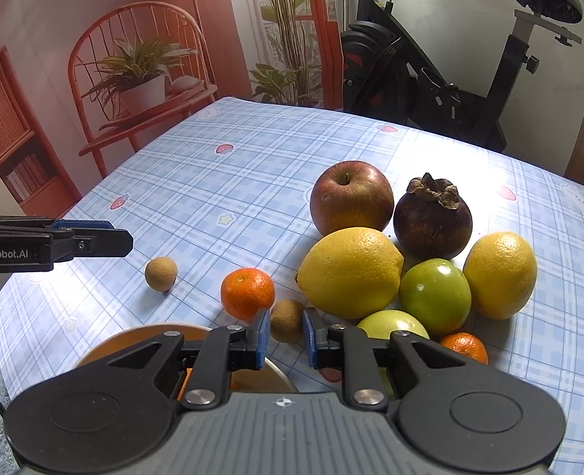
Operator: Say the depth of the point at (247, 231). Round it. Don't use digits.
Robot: ten inches
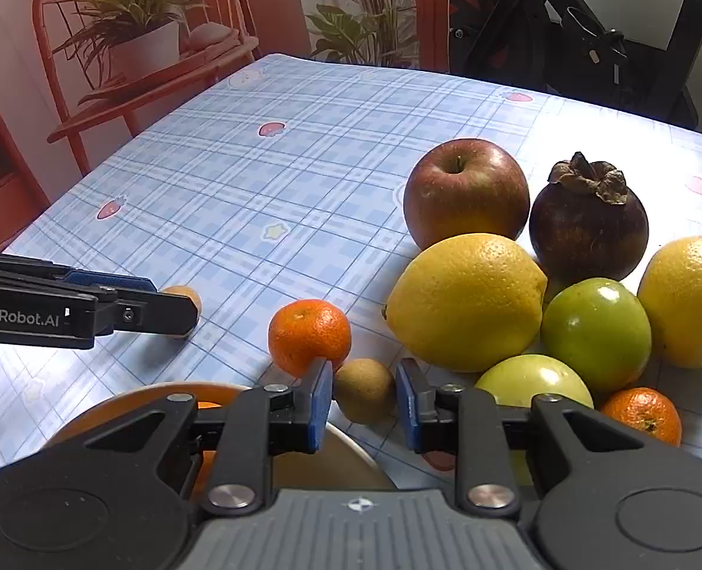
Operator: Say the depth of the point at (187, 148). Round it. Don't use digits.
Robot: fifteen inches
